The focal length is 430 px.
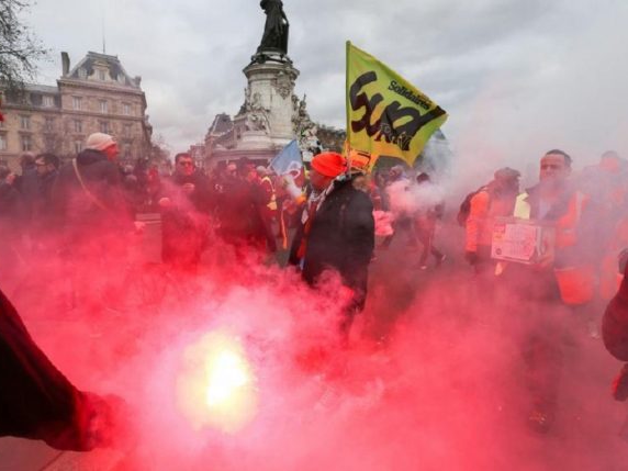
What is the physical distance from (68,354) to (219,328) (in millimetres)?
1761

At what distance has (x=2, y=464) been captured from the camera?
2.75 meters

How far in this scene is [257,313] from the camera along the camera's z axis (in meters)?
3.84

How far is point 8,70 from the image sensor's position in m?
14.1

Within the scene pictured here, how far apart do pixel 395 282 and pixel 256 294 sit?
412cm

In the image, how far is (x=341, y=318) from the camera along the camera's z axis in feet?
12.1

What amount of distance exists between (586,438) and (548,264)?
4.33 feet

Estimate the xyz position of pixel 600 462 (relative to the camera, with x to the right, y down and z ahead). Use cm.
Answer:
(193, 153, 287)

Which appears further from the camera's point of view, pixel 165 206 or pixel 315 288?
pixel 165 206

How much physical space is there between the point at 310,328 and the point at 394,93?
2.62m

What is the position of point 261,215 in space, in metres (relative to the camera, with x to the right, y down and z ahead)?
(-0.77, -0.29, 6.32)

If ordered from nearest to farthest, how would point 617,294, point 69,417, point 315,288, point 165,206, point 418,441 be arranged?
point 69,417 → point 617,294 → point 418,441 → point 315,288 → point 165,206

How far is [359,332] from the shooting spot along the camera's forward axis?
507 cm

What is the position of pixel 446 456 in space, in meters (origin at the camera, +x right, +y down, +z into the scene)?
(0.90, 1.49, 2.89)

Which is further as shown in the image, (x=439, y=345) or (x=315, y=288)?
(x=439, y=345)

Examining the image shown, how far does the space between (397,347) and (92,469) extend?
3069mm

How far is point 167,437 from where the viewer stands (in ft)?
8.34

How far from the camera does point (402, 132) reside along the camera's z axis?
460 centimetres

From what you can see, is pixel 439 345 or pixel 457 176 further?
pixel 457 176

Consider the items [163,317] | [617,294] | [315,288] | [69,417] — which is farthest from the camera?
[163,317]

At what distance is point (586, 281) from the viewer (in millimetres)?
3477

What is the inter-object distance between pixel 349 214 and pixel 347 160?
74cm

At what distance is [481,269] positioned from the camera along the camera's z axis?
16.4 feet
